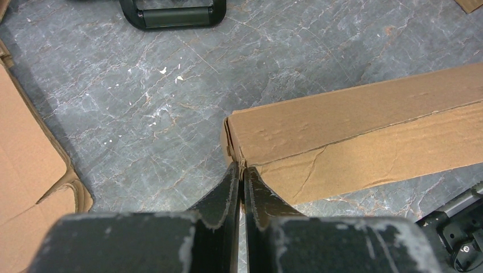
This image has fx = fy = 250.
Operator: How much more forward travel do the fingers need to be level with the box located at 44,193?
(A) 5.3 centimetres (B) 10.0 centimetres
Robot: (A)
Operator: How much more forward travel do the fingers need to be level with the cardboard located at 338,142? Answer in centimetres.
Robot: 0.6 centimetres
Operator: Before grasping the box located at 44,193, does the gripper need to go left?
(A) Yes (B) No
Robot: (A)
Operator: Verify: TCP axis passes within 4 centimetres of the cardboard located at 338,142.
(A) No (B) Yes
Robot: (A)
